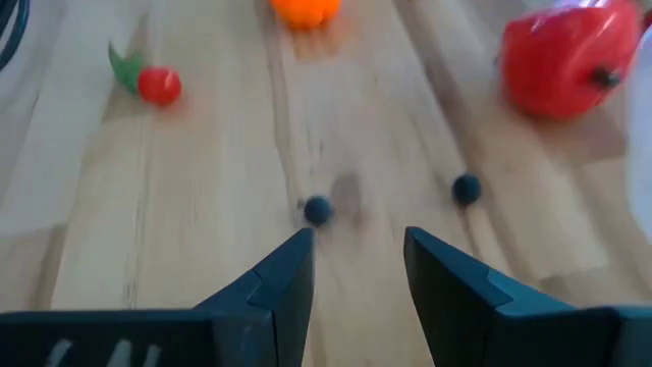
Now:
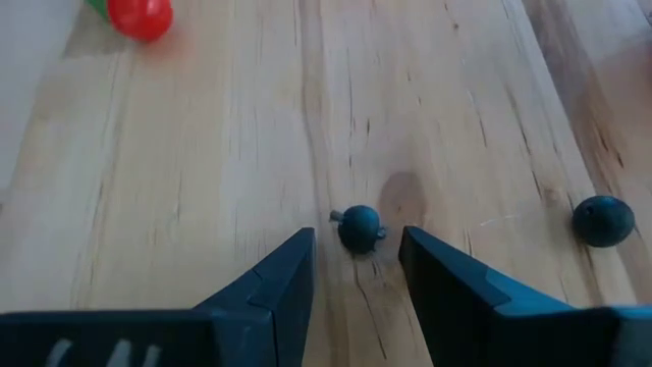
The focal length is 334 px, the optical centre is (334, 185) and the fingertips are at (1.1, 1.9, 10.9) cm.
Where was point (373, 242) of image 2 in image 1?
[328, 218]
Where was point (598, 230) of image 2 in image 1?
[465, 194]
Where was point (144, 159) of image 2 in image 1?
[168, 186]
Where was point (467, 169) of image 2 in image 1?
[386, 168]
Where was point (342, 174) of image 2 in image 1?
[306, 180]
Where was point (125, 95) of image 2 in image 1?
[151, 143]
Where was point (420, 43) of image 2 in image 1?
[352, 90]
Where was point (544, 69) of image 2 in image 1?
[434, 102]
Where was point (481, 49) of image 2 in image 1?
[392, 92]
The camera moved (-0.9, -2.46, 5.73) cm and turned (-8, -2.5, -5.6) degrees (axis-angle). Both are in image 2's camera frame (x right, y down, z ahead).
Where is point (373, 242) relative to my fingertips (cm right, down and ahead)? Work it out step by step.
Same point in image 1: (328, 218)
Lens distortion: small
Corrected for the turn = (328, 218) rotated by (8, 2.5, 5.6) degrees = (342, 171)
Disparity in y = 171 - 242 = -71 px
Pixels from centre = 171 - 185 = -14 px
Depth = (focal length * move down - pixels from centre * move ahead) / disparity = (334 * (-2.46) - (-14) * 5.73) / (-71) = (-821.64 - (-80.22)) / (-71) = -741.42 / (-71) = 10.4 cm
Right of the camera = (x - centre x) * depth / focal length = (373 - 334) * 10.4 / 334 = 1.2 cm
Down from the camera = (y - centre y) * depth / focal length = (242 - 185) * 10.4 / 334 = 1.8 cm
Offset = (right, down, depth) - fingertips = (1.2, 1.8, 10.4) - (1.1, 1.9, 10.9) = (0.1, -0.1, -0.5) cm
Between the fingers? yes
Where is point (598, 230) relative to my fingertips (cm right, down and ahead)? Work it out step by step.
Same point in image 1: (465, 194)
Lens distortion: small
Corrected for the turn = (465, 194) rotated by (8, 2.5, 5.6) degrees = (483, 161)
Disparity in x = 483 - 598 = -115 px
Pixels from centre = 483 - 334 = 149 px
Depth = (focal length * move right - pixels from centre * move ahead) / disparity = (334 * (-0.9) - 149 * 5.73) / (-115) = (-300.6 - 853.77) / (-115) = -1154.37 / (-115) = 10.0 cm
Right of the camera = (x - centre x) * depth / focal length = (598 - 334) * 10.0 / 334 = 7.9 cm
Down from the camera = (y - centre y) * depth / focal length = (230 - 185) * 10.0 / 334 = 1.3 cm
Offset = (right, down, depth) - fingertips = (7.9, 1.3, 10.0) - (1.1, 1.9, 10.9) = (6.8, -0.6, -0.9) cm
Between the fingers? no
